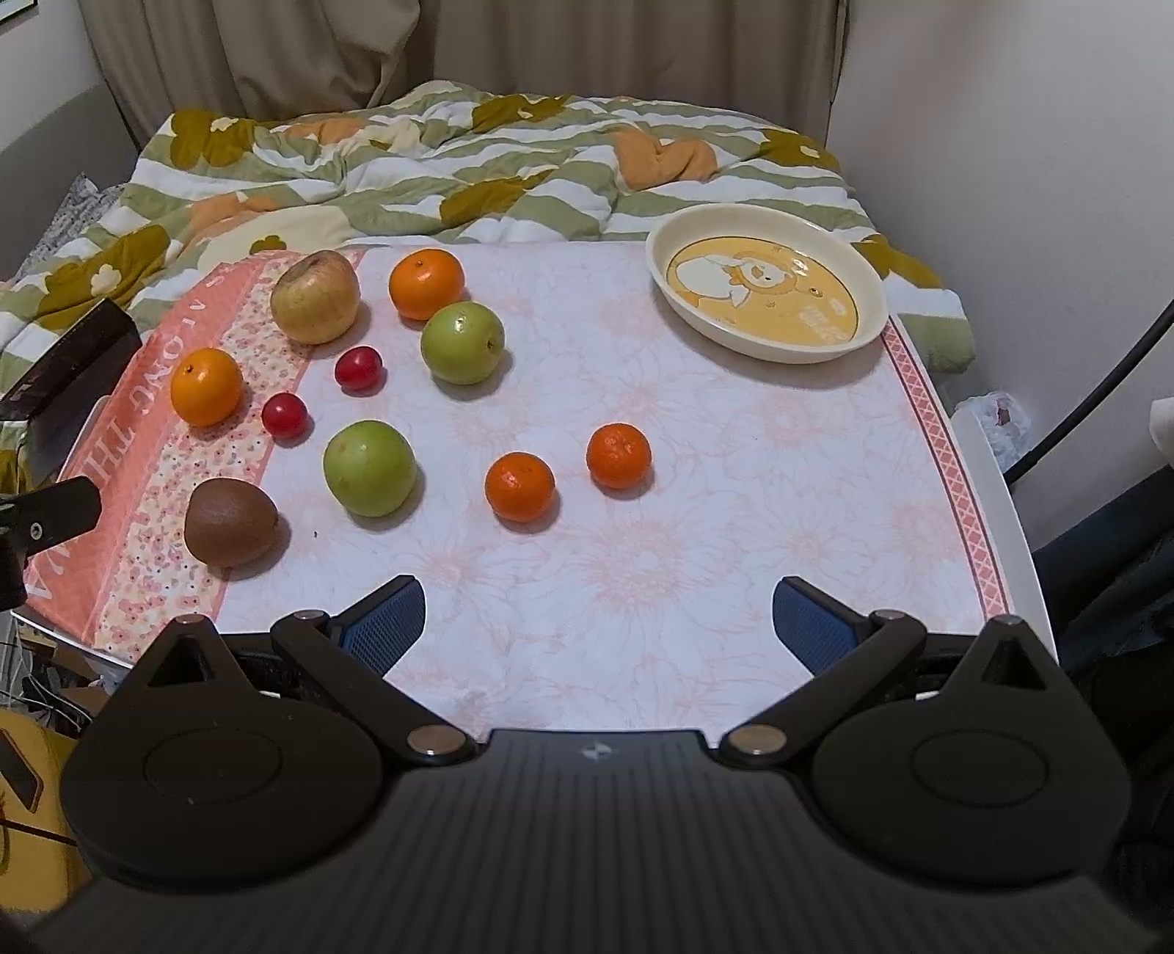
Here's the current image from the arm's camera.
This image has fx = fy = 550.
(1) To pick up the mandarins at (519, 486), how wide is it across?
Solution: approximately 0.037 m
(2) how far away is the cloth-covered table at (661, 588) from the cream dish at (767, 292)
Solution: approximately 0.269 m
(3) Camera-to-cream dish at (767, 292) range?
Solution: approximately 0.420 m
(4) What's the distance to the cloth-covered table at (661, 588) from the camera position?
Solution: approximately 0.278 m
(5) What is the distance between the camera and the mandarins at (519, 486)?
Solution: approximately 0.281 m
